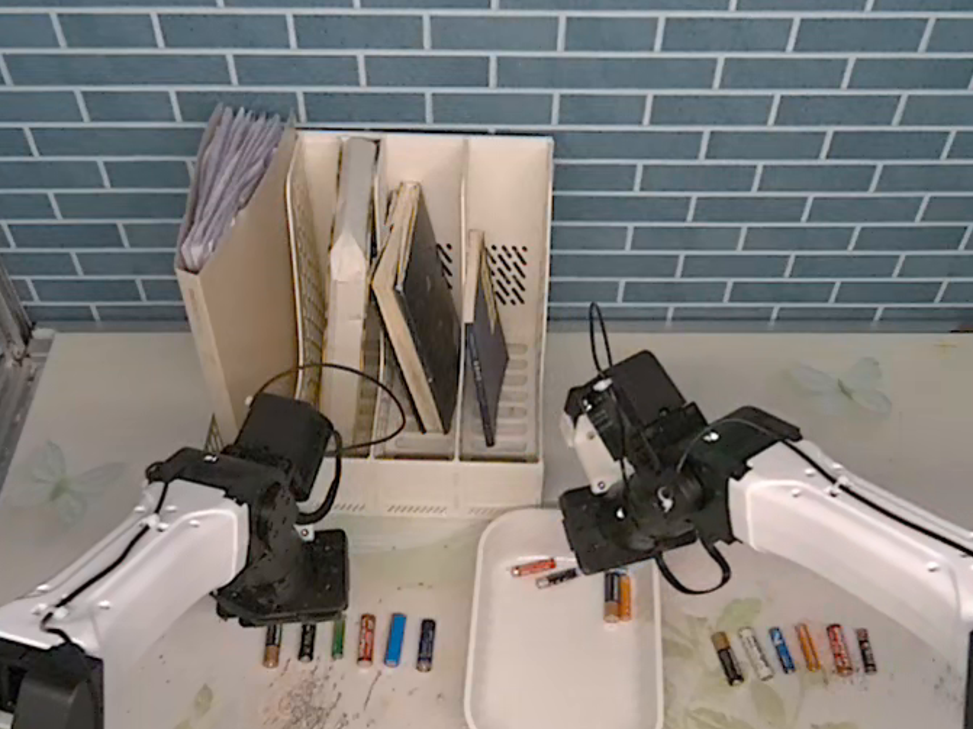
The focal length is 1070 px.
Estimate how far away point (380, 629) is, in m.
0.987
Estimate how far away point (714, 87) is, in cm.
103.7
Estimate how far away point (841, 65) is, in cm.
101.7
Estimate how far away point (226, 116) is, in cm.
99.1
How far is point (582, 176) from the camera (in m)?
1.107
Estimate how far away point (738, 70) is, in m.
1.007
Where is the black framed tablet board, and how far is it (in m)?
(416, 309), 0.993 m
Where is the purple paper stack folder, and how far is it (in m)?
(244, 144), 0.967 m
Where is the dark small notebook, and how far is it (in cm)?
(487, 355), 119.8 cm
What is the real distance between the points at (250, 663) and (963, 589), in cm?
64.2
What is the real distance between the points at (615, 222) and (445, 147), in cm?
22.4
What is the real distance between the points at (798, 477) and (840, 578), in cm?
6.5
